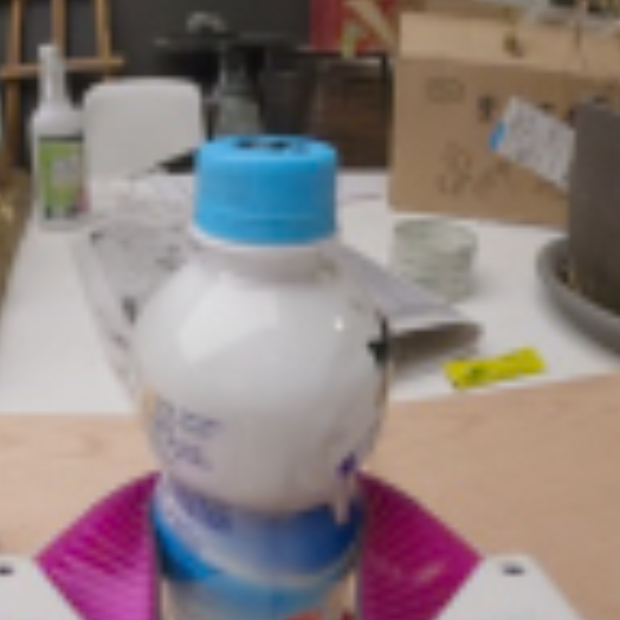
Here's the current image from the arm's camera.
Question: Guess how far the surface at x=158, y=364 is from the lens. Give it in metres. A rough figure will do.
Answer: 0.10

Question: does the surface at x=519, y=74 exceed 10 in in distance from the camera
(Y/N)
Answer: Y

